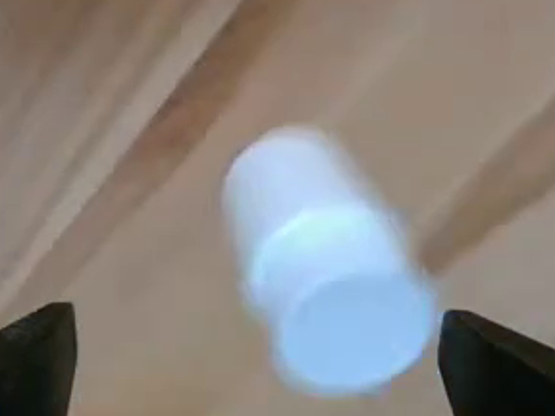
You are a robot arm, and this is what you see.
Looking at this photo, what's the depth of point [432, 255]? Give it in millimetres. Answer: 231
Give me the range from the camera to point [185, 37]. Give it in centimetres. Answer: 17.4
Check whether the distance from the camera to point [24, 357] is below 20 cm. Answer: yes
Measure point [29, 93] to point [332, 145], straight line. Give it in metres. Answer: 0.093
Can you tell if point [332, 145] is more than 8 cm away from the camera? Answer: yes
